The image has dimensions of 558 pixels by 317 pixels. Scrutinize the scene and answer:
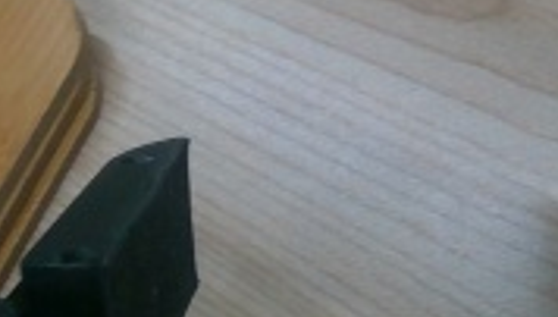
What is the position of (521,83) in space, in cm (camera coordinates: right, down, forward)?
(4.5, -1.4, 12.3)

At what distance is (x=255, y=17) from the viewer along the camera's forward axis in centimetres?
13.8

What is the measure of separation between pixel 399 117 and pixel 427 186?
0.047 feet

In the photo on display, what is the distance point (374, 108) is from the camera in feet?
0.42

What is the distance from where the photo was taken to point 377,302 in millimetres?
118

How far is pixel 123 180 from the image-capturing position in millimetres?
86

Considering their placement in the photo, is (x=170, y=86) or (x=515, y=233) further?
(x=170, y=86)

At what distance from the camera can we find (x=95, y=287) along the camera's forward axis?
6.8cm

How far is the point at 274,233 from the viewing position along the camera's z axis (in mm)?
125

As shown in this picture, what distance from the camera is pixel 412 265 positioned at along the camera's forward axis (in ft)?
0.39

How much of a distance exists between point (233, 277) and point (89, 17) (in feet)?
0.21

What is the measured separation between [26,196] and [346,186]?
6.1cm

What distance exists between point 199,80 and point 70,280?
0.07 meters

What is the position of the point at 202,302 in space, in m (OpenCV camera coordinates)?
(-0.013, 0.026, 0.124)

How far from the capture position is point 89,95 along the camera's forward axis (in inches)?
5.40

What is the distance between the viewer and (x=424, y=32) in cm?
13.0

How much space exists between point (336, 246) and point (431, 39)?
4.4 cm

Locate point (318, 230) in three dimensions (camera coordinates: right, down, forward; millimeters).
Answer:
(7, 13, 123)
